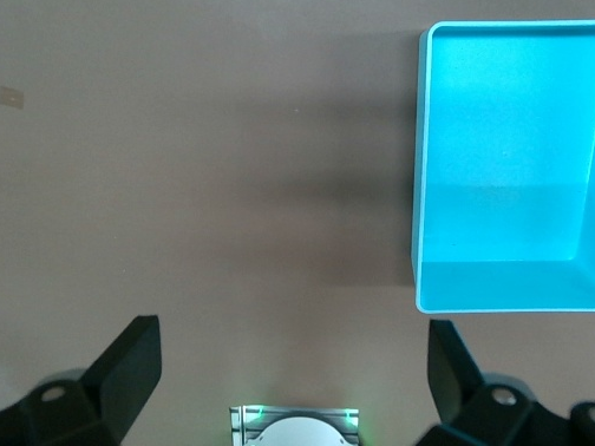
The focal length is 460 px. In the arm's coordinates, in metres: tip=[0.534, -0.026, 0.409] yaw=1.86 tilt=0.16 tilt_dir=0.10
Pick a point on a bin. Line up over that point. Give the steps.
Bin: at (420, 175)
Where the gripper would land: (326, 122)
Error right in the image ≈ 0.101 m
Error up in the image ≈ -0.042 m
Image right, in the arm's axes = (cos(yaw), sin(yaw)) = (cos(1.86), sin(1.86)) = (-0.285, 0.958)
Image up, in the arm's axes = (-sin(yaw), cos(yaw)) = (-0.958, -0.285)
Move = error right × image right + error up × image up = 0.101 × (-0.285, 0.958) + (-0.042) × (-0.958, -0.285) = (0.011, 0.109) m
Goal = tip + move = (0.534, -0.026) + (0.011, 0.109) = (0.545, 0.083) m
Distance to move = √(0.011² + 0.109²) = 0.110 m
Lined up to begin with (within 0.02 m)? 0.110 ≥ 0.02, so no
